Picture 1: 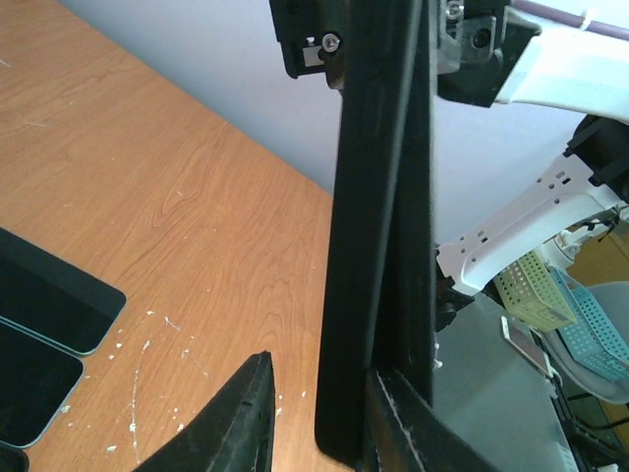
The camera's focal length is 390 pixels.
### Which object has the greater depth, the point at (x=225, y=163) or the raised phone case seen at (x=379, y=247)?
point at (x=225, y=163)

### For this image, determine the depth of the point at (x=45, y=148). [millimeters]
426

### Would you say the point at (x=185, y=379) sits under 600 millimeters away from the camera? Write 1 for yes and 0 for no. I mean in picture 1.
1

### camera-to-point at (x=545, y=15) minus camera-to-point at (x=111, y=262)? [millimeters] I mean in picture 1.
-102

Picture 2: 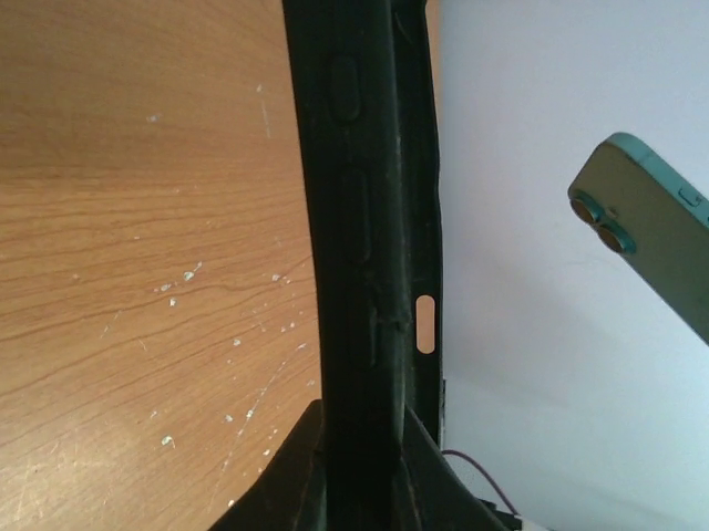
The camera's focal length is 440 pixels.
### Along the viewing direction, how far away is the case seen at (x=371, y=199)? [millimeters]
53

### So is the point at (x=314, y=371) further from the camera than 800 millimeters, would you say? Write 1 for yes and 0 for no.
0

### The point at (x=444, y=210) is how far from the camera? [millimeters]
770

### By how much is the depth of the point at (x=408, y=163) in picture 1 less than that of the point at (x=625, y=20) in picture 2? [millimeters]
547

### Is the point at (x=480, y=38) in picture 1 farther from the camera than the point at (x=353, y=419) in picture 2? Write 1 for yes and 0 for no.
1

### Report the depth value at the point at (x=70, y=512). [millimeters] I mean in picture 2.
176

